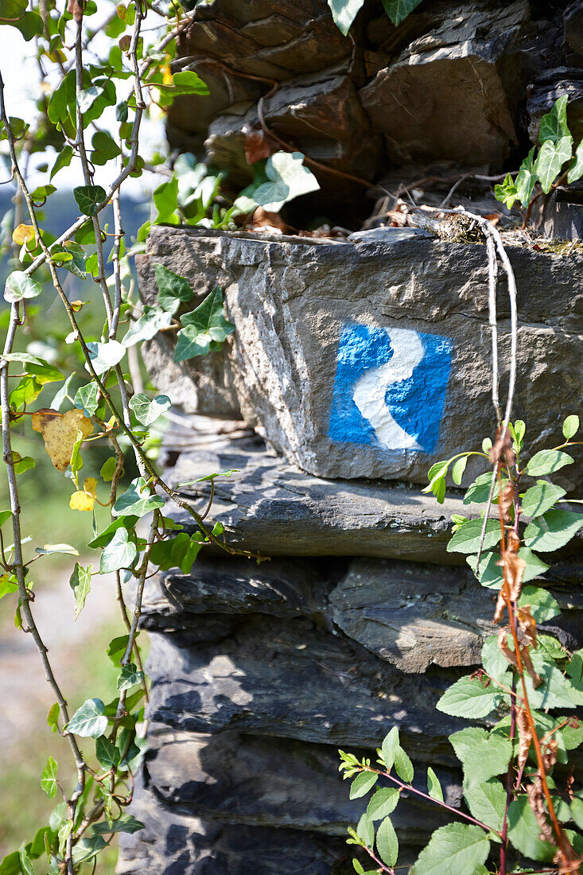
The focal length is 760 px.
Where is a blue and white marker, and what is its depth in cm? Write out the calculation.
Pixel: (390, 387)
Endpoints: (373, 445), (406, 328)
Size in pixels = sqrt((406 - 373)^2 + (445 - 328)^2) = 122 px
Actual size: about 10.0 cm
Depth = focal length * actual size / size in pixels = 760 * 10.0 / 122 = 62.3 cm
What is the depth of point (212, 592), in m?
0.648
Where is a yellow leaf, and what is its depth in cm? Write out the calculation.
Pixel: (60, 432)
Endpoints: (60, 413), (60, 471)
Size in pixels = 471 - 413 = 58 px
Actual size: about 4.5 cm
Depth = focal length * actual size / size in pixels = 760 * 4.5 / 58 = 59.0 cm
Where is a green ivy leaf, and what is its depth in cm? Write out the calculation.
Pixel: (285, 181)
Endpoints: (260, 206), (303, 160)
Size in pixels = sqrt((303 - 260)^2 + (206 - 160)^2) = 63 px
Actual size: about 5.6 cm
Depth = focal length * actual size / size in pixels = 760 * 5.6 / 63 = 67.6 cm
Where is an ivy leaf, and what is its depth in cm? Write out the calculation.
Pixel: (203, 327)
Endpoints: (180, 360), (222, 289)
Size in pixels = sqrt((222 - 180)^2 + (360 - 289)^2) = 82 px
Actual size: about 6.9 cm
Depth = focal length * actual size / size in pixels = 760 * 6.9 / 82 = 64.0 cm
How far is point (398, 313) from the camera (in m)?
0.613
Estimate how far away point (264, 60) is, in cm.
71.4
